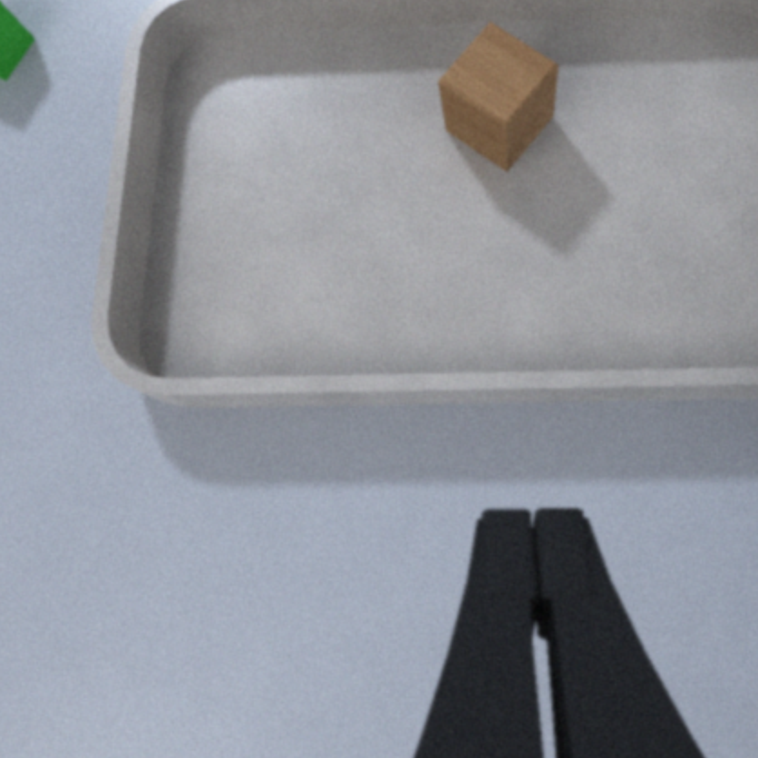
**Question:** How far would the fingers have to move in a straight line to touch the tray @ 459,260? Tell me briefly.
**Answer:** Measured from the fingertips, the tray is 18.5 cm away.

**Question:** Are my fingertips within 30 cm of the block @ 499,95? (Y/N)
**Answer:** Y

**Question:** How far left or right of the fingertips is the spot at pixel 300,579? Use a full sentence.
**Answer:** The off-center distance of the spot at pixel 300,579 from the gripper centerline is 7.3 cm to the left.

**Question:** How far off are the gripper fingertips from the spot at pixel 711,329? Use a full sentence.
**Answer:** The gap between the jaw tips and the spot at pixel 711,329 is about 18.3 cm.

**Question:** How far is the spot at pixel 300,579 in front of your fingers, counting only the gripper's forward direction? Use a full sentence.
**Answer:** The approach depth from the fingertips to the spot at pixel 300,579 is about 7.6 cm.

